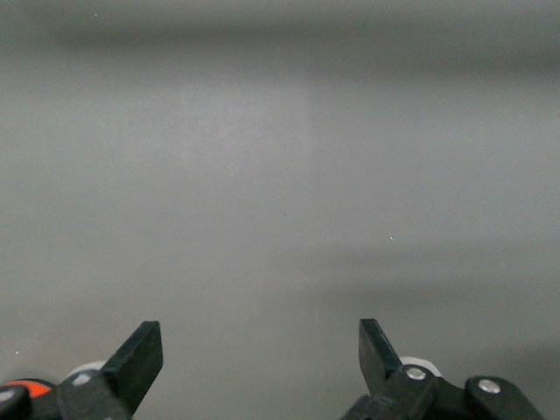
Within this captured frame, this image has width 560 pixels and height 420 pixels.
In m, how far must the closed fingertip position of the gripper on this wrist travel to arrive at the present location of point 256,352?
0.49

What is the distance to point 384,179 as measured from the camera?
0.58 meters

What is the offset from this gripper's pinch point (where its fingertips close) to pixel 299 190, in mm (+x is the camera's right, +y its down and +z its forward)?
(39, -102, 418)

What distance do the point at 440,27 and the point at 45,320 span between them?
861mm

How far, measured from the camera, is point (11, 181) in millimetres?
593

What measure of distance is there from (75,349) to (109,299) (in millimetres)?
121

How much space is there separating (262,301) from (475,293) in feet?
1.24

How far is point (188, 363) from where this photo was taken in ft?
2.05

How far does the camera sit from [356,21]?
1.798 ft

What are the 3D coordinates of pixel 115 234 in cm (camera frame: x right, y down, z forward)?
(-29.6, 3.8, 60.0)

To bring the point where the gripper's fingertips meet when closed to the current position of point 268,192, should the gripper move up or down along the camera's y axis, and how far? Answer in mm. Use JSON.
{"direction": "up", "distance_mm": 100}

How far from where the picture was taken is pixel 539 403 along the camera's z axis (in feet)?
2.02

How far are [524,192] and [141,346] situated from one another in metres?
0.65

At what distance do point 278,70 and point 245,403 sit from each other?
601 millimetres

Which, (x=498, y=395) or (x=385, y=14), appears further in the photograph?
(x=385, y=14)

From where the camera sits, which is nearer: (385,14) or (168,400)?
(385,14)

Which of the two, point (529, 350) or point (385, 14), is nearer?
point (385, 14)

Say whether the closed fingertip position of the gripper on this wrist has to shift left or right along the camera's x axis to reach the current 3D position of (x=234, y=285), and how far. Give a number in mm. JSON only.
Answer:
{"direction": "left", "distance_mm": 76}

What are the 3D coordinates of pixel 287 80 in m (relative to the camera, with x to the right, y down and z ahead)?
(0.008, -0.221, 0.563)

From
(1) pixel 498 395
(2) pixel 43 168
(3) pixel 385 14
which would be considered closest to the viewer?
(1) pixel 498 395

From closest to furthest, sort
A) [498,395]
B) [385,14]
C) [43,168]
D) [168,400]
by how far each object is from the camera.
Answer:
[498,395] < [385,14] < [43,168] < [168,400]

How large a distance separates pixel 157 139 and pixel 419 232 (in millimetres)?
480

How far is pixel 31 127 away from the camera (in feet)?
1.91

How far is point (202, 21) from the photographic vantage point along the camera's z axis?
555 millimetres

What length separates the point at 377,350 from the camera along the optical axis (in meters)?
0.12

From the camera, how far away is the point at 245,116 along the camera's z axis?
1.873 feet

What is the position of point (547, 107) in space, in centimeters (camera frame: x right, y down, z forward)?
(43.8, -17.6, 55.6)
